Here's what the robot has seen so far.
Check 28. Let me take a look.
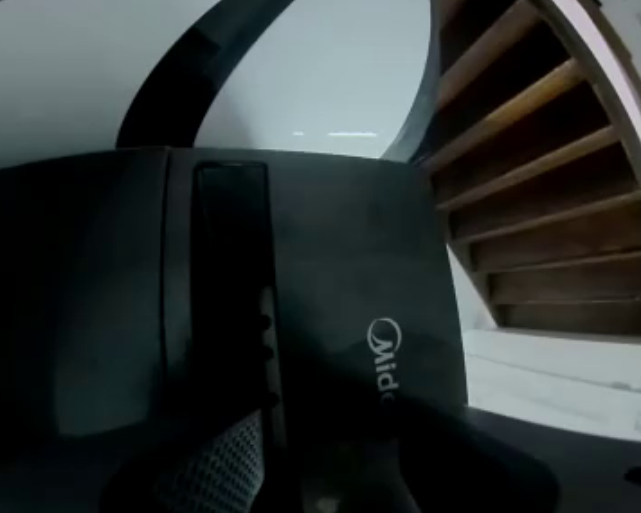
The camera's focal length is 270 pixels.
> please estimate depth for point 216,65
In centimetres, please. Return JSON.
{"value_cm": 25.7}
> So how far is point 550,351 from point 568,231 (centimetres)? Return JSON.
{"value_cm": 77.4}
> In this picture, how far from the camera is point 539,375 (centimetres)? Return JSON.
{"value_cm": 138.8}
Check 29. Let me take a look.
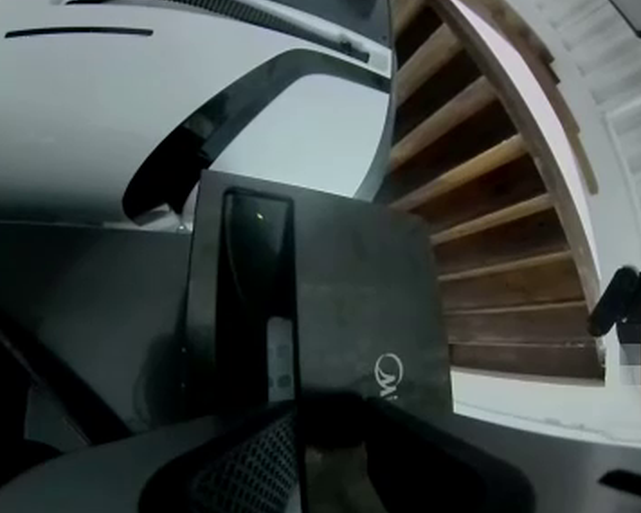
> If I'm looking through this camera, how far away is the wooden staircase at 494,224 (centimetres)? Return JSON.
{"value_cm": 131.9}
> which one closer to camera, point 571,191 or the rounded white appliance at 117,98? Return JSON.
{"value": "rounded white appliance at 117,98"}
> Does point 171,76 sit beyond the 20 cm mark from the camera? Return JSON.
{"value": true}
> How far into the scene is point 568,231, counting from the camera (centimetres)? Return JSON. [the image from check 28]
{"value_cm": 111.8}
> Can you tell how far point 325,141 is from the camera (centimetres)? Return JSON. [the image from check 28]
{"value_cm": 37.7}
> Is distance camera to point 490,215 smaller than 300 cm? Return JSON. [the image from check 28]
{"value": true}
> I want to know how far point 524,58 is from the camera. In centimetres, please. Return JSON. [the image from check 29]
{"value_cm": 104.7}
